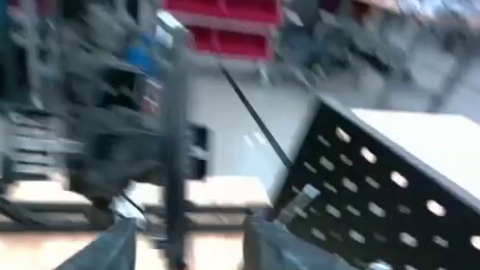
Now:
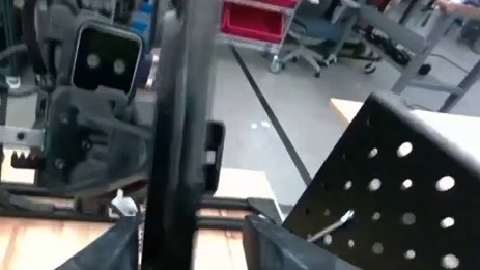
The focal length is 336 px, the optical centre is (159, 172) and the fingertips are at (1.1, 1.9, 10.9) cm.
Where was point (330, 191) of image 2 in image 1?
[302, 175]
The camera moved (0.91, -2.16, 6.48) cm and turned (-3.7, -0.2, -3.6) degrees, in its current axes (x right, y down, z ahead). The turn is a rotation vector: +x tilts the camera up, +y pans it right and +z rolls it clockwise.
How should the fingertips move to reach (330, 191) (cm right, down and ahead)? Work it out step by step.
Match in image 1: (302, 175)
Lens distortion: small
With the camera's turn undone = (302, 175) rotated by (3.7, 0.2, 3.6) degrees = (304, 162)
Disparity in y = 162 - 191 = -29 px
Pixels from centre = 162 - 172 = -10 px
Depth = (focal length * move down - pixels from centre * move ahead) / disparity = (336 * (-2.16) - (-10) * 6.48) / (-29) = (-725.76 - (-64.8)) / (-29) = -660.96 / (-29) = 22.8 cm
Right of the camera = (x - centre x) * depth / focal length = (330 - 159) * 22.8 / 336 = 11.6 cm
Down from the camera = (y - centre y) * depth / focal length = (191 - 172) * 22.8 / 336 = 1.3 cm
From the fingertips = (right, down, depth) - fingertips = (11.6, 1.3, 22.8) - (1.1, 1.9, 10.9) = (10.5, -0.6, 11.9) cm
Would closing now pinch that exact spot? no
